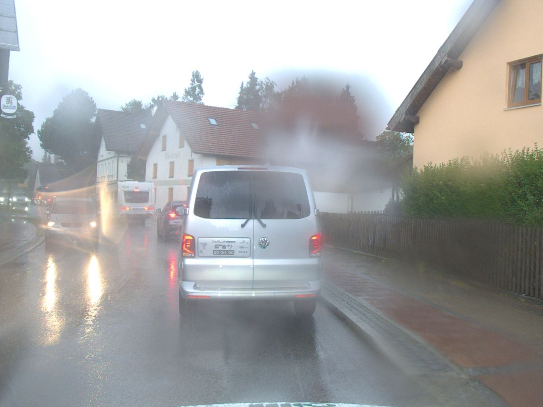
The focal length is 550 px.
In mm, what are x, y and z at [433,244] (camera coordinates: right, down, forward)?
(3350, 808, 11412)

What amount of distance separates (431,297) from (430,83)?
1015 centimetres

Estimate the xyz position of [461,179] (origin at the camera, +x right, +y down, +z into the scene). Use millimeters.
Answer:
(3606, -441, 10474)

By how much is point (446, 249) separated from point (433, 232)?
652 mm

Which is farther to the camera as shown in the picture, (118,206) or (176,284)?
(118,206)

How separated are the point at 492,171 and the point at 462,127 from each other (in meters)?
6.82

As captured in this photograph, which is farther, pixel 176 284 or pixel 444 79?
pixel 444 79

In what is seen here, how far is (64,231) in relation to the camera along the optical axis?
749 inches

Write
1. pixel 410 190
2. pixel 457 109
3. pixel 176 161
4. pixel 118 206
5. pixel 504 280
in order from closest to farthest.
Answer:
1. pixel 504 280
2. pixel 410 190
3. pixel 457 109
4. pixel 118 206
5. pixel 176 161

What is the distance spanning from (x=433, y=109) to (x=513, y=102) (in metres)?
2.90

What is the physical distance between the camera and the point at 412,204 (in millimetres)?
12474

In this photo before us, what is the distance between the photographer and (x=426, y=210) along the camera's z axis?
39.3 feet

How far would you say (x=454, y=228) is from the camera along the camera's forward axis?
1053 centimetres

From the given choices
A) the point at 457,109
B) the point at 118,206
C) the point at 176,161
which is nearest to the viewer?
the point at 457,109

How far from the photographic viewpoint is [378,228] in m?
14.2

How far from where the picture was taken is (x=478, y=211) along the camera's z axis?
9.94 m

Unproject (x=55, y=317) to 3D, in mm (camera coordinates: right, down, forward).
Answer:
(-2794, 1409, 7062)

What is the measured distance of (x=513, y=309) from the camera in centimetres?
795

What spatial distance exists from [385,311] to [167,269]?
2869mm

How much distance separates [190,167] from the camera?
43104 millimetres

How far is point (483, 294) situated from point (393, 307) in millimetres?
3250

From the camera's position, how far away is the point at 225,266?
657 centimetres

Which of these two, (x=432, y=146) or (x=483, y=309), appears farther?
(x=432, y=146)
